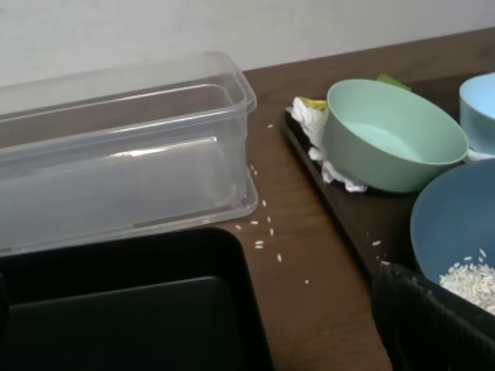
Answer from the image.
Which side edge, right or left, would the mint-green bowl seen at <395, 141> leave the frame through if it took the shortest horizontal path out? Answer: Right
After a horizontal flip of this frame, like a selfie preview, where would the black tray seen at <139, 303> appear: left or right? Answer: Right
